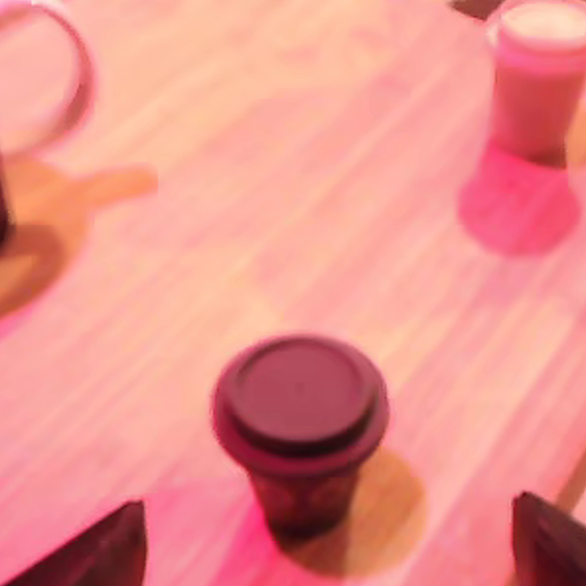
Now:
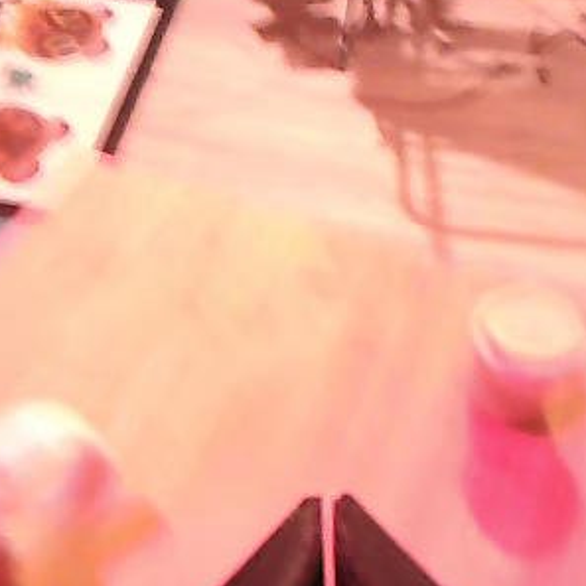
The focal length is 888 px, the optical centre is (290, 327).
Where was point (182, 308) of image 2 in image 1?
[231, 44]
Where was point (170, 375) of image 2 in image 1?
[202, 87]
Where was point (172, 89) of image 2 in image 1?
hidden
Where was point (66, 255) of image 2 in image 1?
out of view
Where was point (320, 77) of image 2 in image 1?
hidden
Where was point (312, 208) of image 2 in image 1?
hidden
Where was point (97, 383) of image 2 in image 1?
[135, 85]
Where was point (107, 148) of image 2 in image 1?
hidden
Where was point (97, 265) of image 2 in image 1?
[165, 8]
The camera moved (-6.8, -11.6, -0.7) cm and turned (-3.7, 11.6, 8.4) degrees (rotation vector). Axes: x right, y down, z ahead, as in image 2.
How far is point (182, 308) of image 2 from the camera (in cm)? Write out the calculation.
In image 1: (231, 44)
Lens distortion: small
Corrected for the turn = (231, 44) rotated by (3.7, -11.6, -8.4) degrees = (-6, -7)
Parallax in y = -7 - 308 = -315 px
Pixels from centre = -7 - 327 = -334 px
Depth = (focal length * move down - pixels from centre * move ahead) / parallax = (888 * (-11.6) - (-334) * (-0.7)) / (-315) = (-10300.8 - 233.8) / (-315) = -10534.6 / (-315) = 33.4 cm
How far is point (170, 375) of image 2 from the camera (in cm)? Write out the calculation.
In image 1: (202, 87)
Lens distortion: small
Corrected for the turn = (202, 87) rotated by (3.7, -11.6, -8.4) degrees = (-31, 42)
Parallax in y = 42 - 375 = -333 px
Pixels from centre = 42 - 327 = -285 px
Depth = (focal length * move down - pixels from centre * move ahead) / parallax = (888 * (-11.6) - (-285) * (-0.7)) / (-333) = (-10300.8 - 199.5) / (-333) = -10500.3 / (-333) = 31.5 cm
